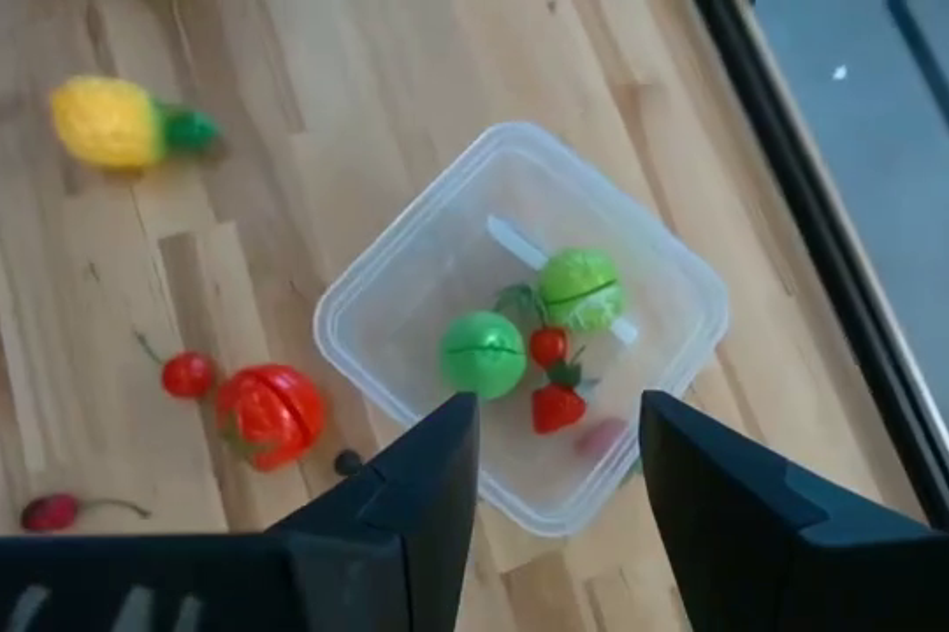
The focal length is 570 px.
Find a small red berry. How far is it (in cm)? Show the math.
Location: (556, 408)
Edge pixels: (533, 415), (581, 397)
Apparent size = sqrt((581 - 533)**2 + (415 - 397)**2) = 51 px
Actual size ~ 3.0 cm
Distance = focal length * actual size / apparent size = 570 * 3.0 / 51 = 33.5 cm
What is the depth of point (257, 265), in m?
0.342
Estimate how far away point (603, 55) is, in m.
0.417
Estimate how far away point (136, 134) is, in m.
0.315
